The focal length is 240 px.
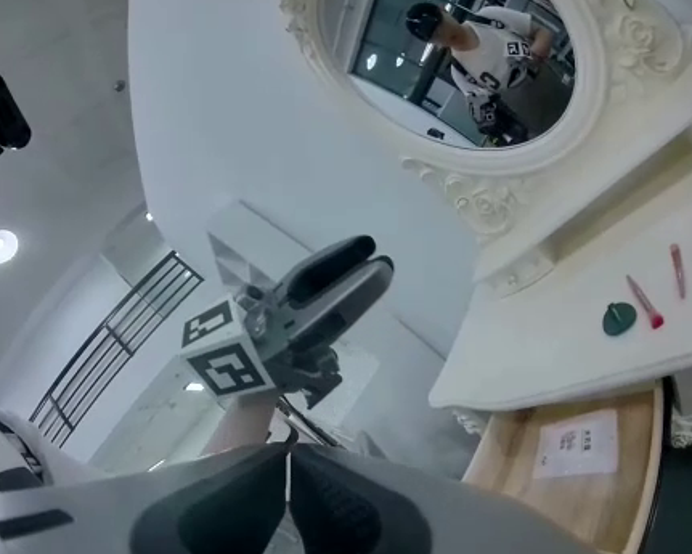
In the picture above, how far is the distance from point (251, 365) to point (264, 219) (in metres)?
1.231

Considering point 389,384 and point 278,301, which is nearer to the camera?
point 278,301

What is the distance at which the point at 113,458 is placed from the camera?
1905 millimetres

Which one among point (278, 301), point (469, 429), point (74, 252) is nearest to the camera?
point (278, 301)

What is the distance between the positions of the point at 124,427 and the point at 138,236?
10.675 feet

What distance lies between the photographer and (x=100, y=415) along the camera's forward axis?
5.947 feet

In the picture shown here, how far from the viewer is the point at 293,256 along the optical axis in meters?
1.221

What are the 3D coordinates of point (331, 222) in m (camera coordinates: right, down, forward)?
(-0.057, -0.229, 1.028)

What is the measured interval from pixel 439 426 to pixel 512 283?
88.0cm

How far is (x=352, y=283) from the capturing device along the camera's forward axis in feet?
0.610

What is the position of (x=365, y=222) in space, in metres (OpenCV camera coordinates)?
(0.074, -0.203, 0.926)

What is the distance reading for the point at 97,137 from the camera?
236.2 cm

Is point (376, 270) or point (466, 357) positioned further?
point (466, 357)

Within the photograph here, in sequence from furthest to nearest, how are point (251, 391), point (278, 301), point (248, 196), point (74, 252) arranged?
1. point (74, 252)
2. point (248, 196)
3. point (278, 301)
4. point (251, 391)

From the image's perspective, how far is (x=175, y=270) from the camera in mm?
3291

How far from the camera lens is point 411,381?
111.3 centimetres

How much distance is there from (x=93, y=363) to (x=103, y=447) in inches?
49.80

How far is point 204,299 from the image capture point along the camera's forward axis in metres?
2.980

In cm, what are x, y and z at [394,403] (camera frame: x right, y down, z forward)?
(24.3, 57.4, 103.9)

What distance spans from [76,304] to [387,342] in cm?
476.3

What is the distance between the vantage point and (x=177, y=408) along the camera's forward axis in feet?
10.160

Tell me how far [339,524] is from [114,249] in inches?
199.54

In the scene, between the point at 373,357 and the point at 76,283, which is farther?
the point at 76,283
